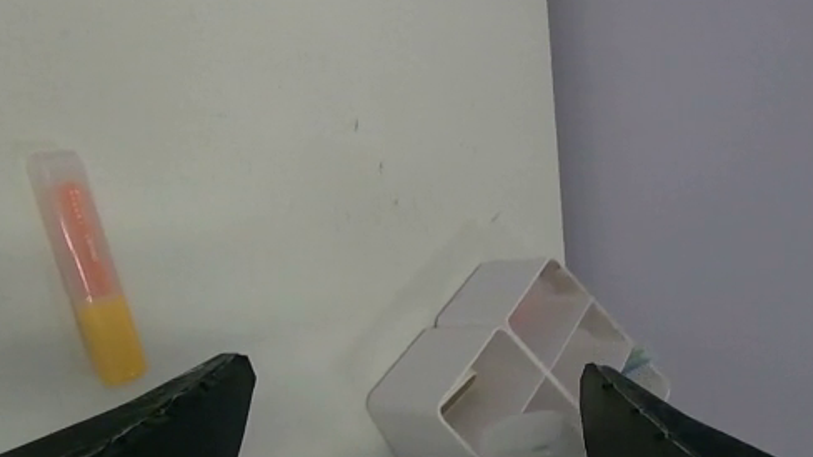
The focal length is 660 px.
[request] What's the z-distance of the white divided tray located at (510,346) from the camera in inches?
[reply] 19.2
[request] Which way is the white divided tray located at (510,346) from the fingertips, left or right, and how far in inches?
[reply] 2.3 right
